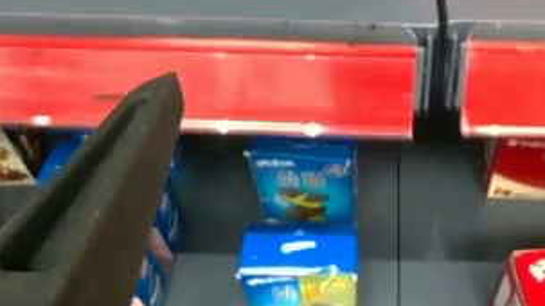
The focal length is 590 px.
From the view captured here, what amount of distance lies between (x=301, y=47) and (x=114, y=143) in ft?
0.430

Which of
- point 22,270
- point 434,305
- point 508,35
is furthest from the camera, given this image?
point 434,305

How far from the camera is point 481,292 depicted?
53.5 centimetres

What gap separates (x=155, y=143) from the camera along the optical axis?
11.1cm

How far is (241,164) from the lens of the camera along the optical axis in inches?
25.24

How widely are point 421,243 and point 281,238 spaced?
17.4 cm

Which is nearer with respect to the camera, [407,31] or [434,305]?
[407,31]

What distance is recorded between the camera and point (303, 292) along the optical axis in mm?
477

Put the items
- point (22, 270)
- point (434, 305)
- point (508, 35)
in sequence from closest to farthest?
point (22, 270), point (508, 35), point (434, 305)

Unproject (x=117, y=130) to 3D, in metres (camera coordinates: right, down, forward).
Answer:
(-0.026, -0.004, 0.106)

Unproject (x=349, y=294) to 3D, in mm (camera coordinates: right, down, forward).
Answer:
(63, 113, 474)

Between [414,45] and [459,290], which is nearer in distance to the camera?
[414,45]

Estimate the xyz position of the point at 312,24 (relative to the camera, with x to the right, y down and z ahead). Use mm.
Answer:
(16, -50, 225)

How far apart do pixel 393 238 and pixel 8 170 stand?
15.77 inches

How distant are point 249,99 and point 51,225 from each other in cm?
15.6

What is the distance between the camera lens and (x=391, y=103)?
0.230 metres

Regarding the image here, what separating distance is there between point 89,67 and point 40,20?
26 mm

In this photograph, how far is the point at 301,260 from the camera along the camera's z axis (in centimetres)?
45.8

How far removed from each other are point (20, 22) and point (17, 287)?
0.627 ft

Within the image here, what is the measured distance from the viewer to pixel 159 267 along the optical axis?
560mm

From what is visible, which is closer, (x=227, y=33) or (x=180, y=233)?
(x=227, y=33)

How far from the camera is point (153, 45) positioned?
0.776ft

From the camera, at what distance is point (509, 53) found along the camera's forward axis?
0.208 metres
